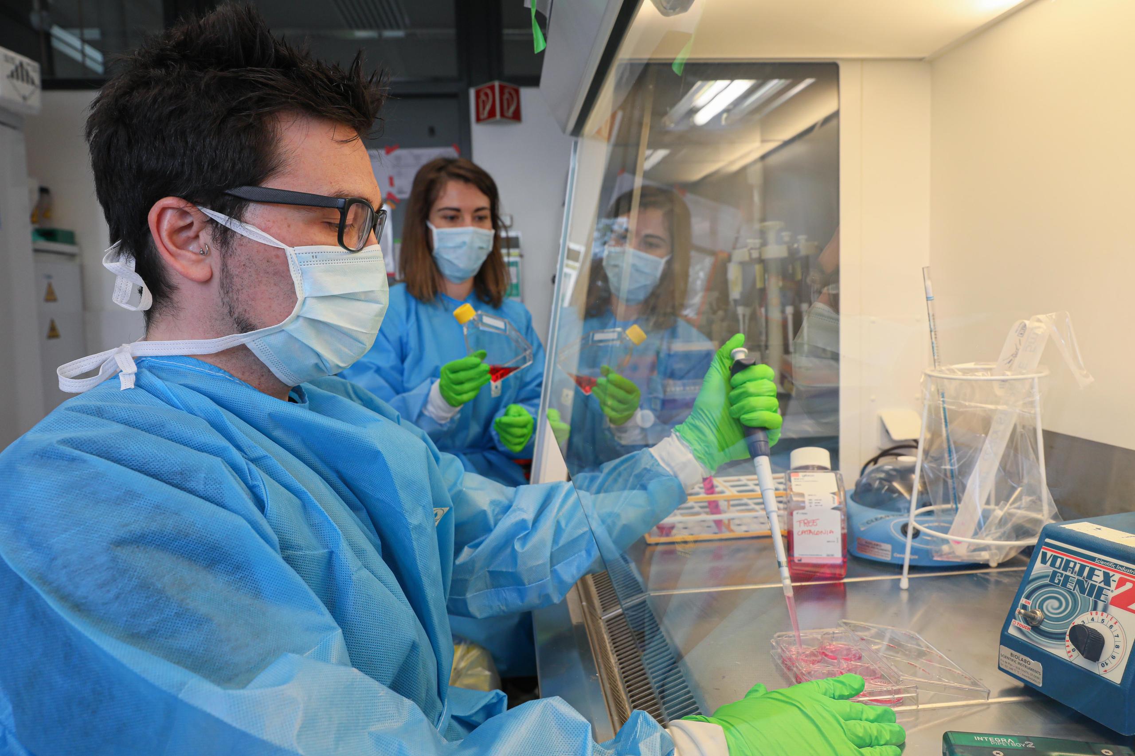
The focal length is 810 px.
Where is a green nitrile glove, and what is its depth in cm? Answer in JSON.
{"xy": [729, 407], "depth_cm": 67.2}
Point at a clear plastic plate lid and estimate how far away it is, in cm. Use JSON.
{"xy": [919, 663], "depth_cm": 52.8}
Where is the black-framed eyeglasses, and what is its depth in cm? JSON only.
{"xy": [346, 207], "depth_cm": 61.6}
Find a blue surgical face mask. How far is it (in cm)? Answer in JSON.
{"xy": [284, 344], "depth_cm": 60.7}
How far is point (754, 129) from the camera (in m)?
0.66
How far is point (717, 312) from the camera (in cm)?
69.1
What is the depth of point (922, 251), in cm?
59.4
